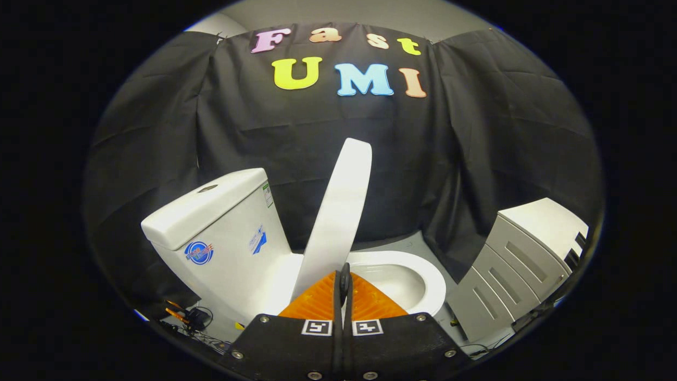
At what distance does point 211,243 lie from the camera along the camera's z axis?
22.3cm

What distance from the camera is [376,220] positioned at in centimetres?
122.9

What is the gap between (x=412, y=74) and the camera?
1.010 meters

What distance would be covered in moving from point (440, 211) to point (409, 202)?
256mm

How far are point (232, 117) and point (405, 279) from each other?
132.9 centimetres

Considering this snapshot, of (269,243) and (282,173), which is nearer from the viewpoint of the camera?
(269,243)

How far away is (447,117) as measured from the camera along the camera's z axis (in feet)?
3.414

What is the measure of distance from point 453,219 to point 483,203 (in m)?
0.275

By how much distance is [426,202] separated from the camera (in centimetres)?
128.4

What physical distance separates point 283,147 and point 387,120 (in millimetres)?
714

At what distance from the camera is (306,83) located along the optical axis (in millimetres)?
980

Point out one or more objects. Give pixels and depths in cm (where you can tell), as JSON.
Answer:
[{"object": "tank", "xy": [221, 230], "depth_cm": 25.6}, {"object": "toilet lid", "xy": [341, 213]}]

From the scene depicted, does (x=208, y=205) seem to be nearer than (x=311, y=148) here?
Yes

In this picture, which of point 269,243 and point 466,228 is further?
point 466,228

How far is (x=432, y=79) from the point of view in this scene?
998 millimetres

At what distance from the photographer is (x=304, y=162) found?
108.3 centimetres

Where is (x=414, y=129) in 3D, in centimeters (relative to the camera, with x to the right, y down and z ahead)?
(53.9, -50.8, 112.6)

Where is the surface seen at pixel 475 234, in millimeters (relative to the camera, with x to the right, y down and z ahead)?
(936, 333, 916)
